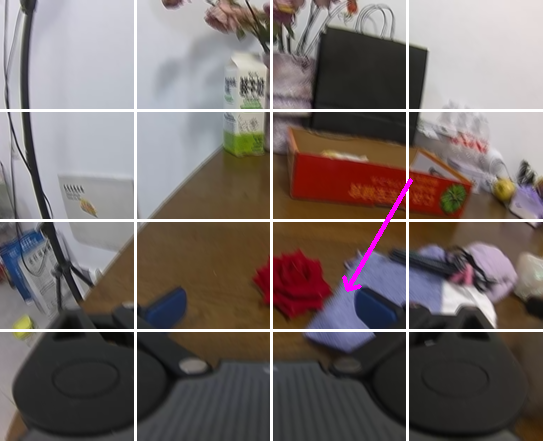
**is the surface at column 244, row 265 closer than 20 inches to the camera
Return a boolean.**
true

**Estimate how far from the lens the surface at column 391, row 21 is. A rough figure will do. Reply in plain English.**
Roughly 20 inches.

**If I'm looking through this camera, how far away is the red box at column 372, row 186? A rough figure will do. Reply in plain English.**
Roughly 15 inches from the viewpoint.

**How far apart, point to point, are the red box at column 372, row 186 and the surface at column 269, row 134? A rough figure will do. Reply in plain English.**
Roughly 12 inches in a straight line.

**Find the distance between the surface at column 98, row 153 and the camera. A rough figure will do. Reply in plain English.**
It's 31 inches away.

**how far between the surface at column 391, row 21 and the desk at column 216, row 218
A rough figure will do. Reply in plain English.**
About 27 inches.

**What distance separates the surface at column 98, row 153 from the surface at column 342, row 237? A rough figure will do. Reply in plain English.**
35 inches

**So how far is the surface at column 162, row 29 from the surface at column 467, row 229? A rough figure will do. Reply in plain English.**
My estimate is 35 inches.

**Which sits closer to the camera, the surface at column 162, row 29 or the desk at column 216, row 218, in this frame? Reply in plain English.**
Pretty sure it's the desk at column 216, row 218.

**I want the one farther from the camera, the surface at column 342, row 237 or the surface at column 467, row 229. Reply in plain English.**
It would be the surface at column 467, row 229.

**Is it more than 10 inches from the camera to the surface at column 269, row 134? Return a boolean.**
true

